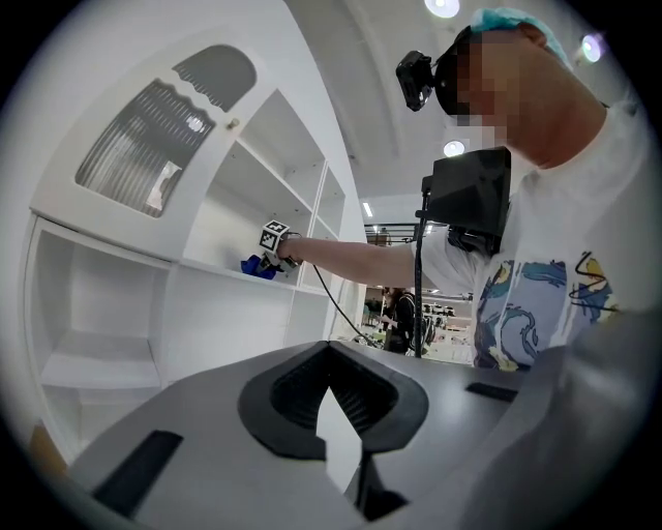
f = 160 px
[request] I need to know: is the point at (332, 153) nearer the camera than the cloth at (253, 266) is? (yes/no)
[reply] No.
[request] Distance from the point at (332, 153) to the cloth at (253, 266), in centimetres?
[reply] approx 133.1 cm
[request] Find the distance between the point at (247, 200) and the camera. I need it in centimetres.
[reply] It's about 57.9 cm away.
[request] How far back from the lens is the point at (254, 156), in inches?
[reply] 13.7 in or so.
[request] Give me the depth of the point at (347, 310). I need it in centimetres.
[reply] About 172.7 cm from the camera.
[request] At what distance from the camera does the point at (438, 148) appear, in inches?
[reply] It's 134.4 in away.
